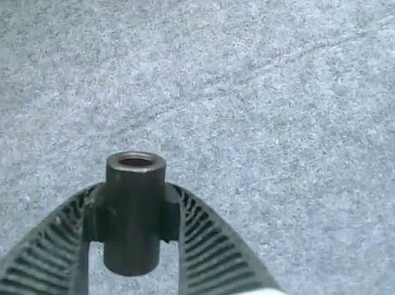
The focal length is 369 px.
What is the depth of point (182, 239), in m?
0.10
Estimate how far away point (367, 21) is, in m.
0.22
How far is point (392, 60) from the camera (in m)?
0.21
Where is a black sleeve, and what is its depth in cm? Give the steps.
Location: (133, 235)
Edge pixels: (125, 275), (133, 152)
Size in the image = √((133 − 125)² + (275 − 152)²) = 123 px
Physical size ≈ 3.8 cm
Depth = focal length × physical size ÷ size in the image = 369 × 3.8 ÷ 123 = 11.4 cm
